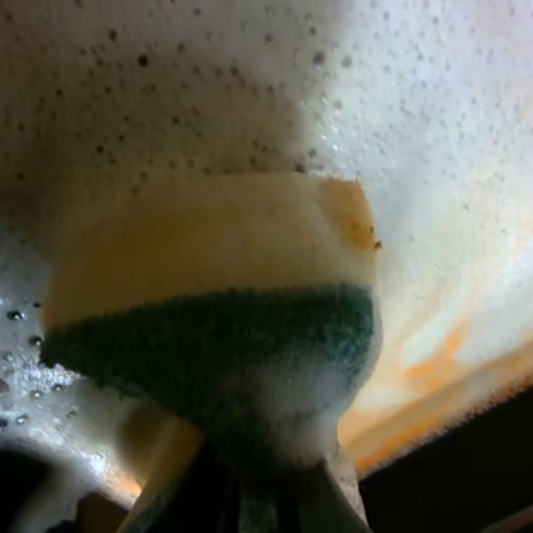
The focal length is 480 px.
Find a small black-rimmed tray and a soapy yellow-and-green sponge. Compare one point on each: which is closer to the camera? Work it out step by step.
Small black-rimmed tray: at (526, 150), depth: about 10.3 cm
Soapy yellow-and-green sponge: at (216, 298), depth: about 7.0 cm
Compare the depths: 7.0 < 10.3
Closer: soapy yellow-and-green sponge
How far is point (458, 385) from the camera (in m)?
0.15
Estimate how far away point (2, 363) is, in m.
0.10
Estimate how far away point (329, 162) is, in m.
0.09
